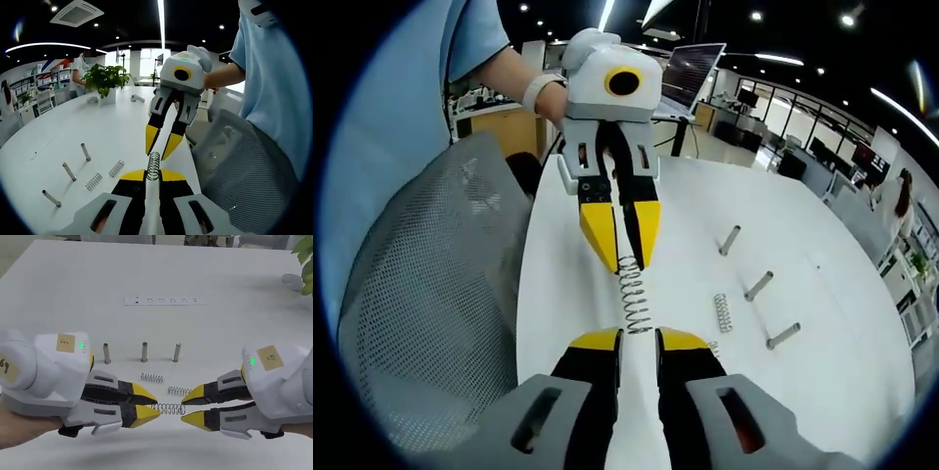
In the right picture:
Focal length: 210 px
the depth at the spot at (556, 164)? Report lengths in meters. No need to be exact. 0.47 m
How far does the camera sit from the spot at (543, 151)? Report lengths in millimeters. 2099 mm
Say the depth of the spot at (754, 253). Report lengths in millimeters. 336 mm
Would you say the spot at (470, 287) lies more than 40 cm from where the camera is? no
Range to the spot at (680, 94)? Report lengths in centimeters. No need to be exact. 49 cm
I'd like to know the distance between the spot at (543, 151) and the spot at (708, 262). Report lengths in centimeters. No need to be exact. 238 cm
